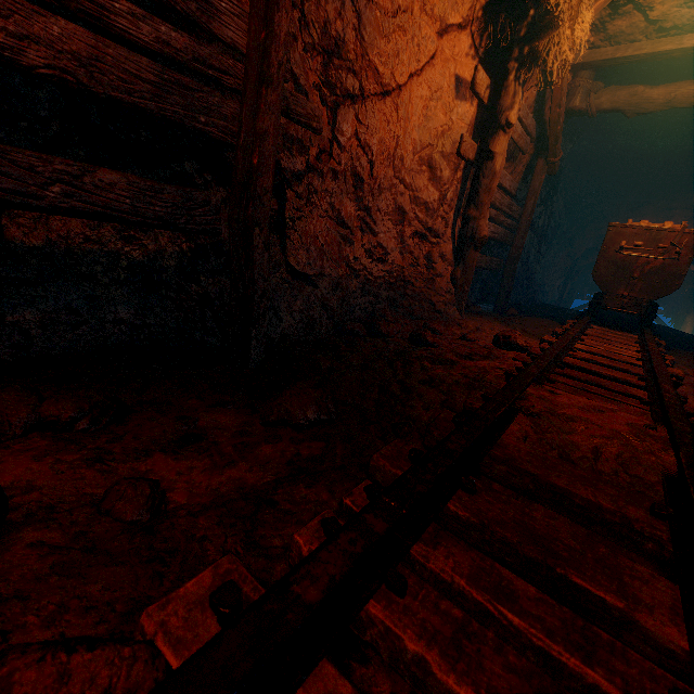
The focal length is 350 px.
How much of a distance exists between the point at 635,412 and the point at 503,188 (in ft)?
16.3

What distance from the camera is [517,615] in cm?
77

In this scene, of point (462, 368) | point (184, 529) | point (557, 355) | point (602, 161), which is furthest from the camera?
point (602, 161)

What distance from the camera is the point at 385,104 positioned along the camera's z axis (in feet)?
10.9

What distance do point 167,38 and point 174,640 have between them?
240cm

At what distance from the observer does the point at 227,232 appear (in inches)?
103

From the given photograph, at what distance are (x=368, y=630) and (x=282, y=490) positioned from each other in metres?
0.68

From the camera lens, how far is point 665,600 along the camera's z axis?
2.82 feet

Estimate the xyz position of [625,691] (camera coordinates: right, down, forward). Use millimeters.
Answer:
(527, 652, 657)

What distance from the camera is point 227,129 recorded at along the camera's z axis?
2068 millimetres

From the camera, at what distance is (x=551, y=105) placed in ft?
18.3

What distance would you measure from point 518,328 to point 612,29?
450 centimetres

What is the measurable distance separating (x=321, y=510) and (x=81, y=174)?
1836 mm

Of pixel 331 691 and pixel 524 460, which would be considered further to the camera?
pixel 524 460

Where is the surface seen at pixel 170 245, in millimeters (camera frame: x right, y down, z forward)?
(-1232, -709, 2426)

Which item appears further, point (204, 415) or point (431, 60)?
point (431, 60)

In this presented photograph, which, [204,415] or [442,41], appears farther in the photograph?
[442,41]

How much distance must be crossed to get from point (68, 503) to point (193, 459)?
427mm

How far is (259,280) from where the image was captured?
2.22 m

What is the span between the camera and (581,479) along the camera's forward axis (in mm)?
1303

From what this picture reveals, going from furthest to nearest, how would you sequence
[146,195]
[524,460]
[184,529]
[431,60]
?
[431,60] > [146,195] > [524,460] > [184,529]

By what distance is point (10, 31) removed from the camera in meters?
1.33

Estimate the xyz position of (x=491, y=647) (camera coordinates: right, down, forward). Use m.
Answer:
(0.29, 0.60, 0.69)
